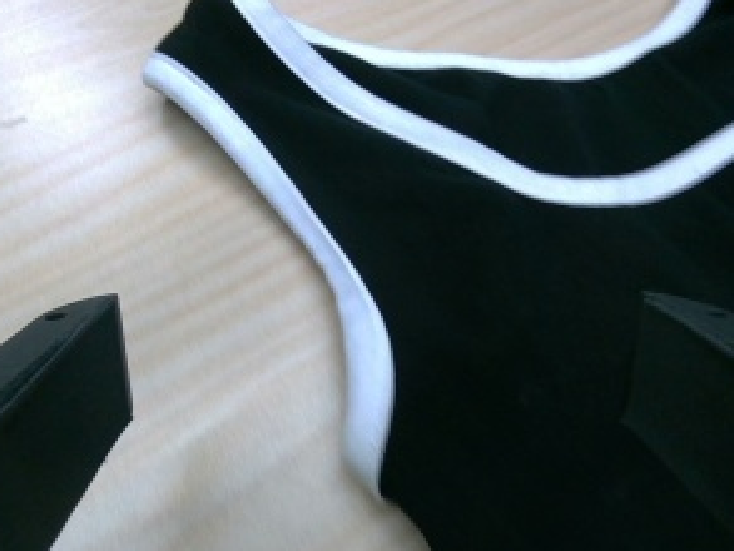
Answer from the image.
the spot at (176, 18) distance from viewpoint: 20.9 centimetres
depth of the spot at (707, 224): 17.4 centimetres
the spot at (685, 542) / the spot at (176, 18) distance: 23.3 centimetres
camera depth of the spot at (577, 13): 23.1 centimetres
